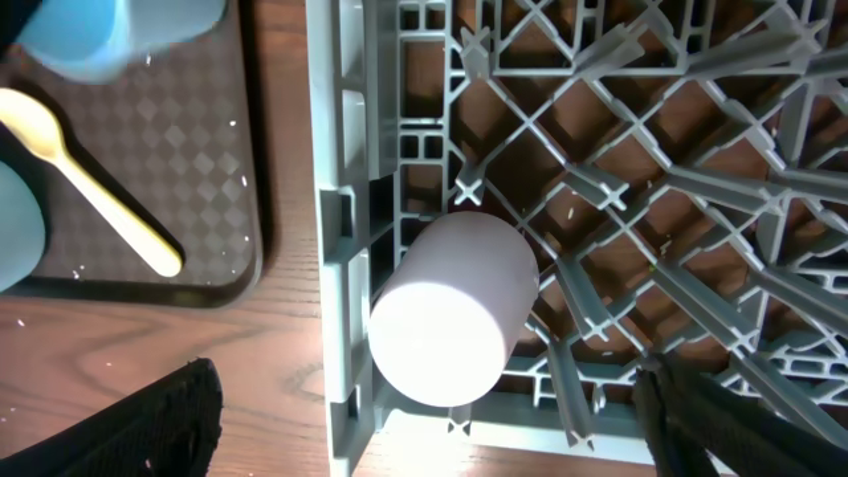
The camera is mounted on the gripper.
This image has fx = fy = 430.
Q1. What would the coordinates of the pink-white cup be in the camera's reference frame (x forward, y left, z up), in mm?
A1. 165, -12, -29

